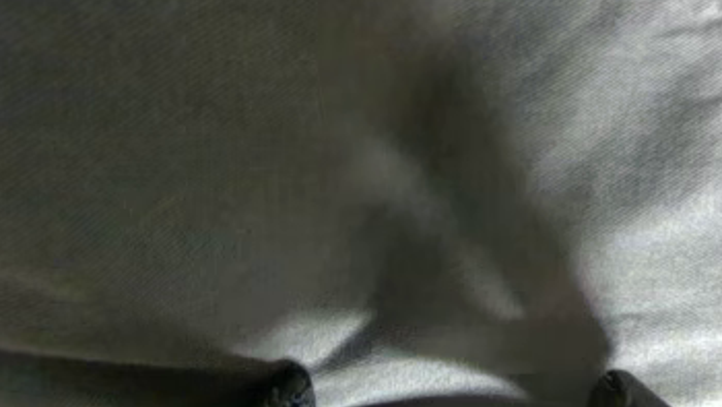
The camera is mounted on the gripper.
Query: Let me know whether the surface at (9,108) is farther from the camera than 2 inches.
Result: yes
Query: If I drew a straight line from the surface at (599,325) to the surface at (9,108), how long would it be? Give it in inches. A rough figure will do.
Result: about 3 inches
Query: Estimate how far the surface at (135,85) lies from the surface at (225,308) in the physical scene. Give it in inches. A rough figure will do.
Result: about 1 inch
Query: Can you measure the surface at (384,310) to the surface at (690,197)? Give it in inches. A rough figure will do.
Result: about 2 inches
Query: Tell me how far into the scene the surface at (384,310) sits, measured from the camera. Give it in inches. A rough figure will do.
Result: about 4 inches
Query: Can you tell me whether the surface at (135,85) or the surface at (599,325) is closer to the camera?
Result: the surface at (135,85)
